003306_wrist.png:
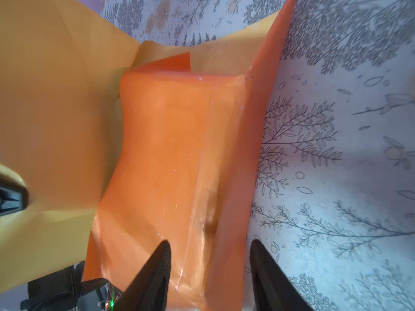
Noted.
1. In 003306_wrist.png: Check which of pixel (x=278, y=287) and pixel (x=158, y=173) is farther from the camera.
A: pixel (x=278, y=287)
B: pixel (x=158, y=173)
B
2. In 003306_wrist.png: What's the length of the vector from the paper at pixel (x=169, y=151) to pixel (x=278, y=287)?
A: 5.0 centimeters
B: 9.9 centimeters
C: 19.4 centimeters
B
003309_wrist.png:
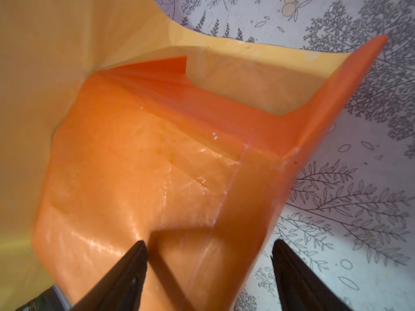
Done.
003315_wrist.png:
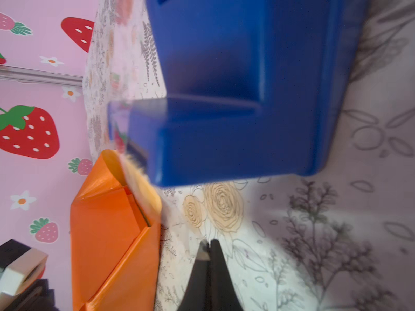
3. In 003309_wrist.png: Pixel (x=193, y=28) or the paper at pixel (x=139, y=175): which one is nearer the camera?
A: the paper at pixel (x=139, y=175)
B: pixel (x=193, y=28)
A
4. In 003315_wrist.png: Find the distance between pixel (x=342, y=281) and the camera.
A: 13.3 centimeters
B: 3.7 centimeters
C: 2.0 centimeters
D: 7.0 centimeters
D
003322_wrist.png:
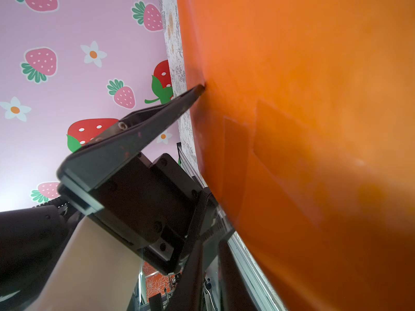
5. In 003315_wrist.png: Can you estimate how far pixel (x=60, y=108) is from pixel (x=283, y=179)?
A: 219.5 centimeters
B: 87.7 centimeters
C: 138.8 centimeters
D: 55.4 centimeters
B
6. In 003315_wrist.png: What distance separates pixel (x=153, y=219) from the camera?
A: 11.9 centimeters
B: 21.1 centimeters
B
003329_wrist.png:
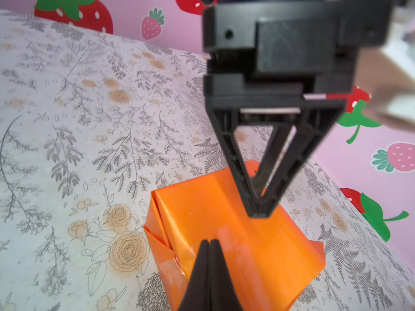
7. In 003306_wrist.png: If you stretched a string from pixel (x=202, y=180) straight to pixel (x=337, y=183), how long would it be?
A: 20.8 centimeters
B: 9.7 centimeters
B
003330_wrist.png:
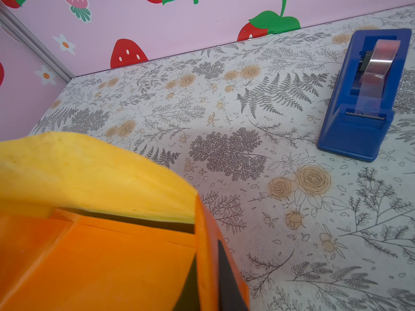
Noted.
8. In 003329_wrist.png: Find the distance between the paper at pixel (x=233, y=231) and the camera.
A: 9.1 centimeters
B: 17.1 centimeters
B
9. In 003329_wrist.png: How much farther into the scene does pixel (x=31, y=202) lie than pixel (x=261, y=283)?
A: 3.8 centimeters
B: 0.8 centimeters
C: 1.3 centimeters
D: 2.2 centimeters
A
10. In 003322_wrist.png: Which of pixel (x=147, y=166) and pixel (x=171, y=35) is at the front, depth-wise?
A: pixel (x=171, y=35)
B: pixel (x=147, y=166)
B
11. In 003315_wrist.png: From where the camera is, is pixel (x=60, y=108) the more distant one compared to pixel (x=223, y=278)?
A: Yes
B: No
A
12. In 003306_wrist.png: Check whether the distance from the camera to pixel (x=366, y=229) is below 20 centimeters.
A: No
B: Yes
B
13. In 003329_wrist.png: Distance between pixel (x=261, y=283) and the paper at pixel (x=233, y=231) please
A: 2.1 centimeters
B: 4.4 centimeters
B
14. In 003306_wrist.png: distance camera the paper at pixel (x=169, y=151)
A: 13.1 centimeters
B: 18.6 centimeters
A
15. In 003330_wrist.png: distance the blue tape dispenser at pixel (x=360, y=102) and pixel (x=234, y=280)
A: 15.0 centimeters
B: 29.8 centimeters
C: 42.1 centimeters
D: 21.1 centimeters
D
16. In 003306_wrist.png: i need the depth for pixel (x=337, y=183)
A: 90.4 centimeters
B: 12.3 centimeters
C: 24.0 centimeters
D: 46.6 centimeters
B
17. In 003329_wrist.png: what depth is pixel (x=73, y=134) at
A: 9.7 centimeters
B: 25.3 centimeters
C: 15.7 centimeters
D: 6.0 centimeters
B
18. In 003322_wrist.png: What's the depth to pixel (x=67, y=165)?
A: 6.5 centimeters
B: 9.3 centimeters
B
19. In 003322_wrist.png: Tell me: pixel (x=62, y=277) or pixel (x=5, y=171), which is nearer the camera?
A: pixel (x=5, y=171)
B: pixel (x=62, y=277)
B
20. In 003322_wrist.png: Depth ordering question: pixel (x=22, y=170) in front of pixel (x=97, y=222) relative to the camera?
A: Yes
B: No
B
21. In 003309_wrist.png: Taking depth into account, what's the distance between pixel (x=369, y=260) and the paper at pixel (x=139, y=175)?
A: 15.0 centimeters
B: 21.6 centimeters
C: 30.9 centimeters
A
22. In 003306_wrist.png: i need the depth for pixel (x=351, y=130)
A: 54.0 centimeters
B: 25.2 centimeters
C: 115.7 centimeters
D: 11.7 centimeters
D
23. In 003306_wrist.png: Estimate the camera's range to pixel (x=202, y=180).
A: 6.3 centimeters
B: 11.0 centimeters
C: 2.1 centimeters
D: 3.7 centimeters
B
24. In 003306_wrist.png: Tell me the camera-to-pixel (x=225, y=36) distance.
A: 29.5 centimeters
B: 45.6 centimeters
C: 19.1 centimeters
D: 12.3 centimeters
C
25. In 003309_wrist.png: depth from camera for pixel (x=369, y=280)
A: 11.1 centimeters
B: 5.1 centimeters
A
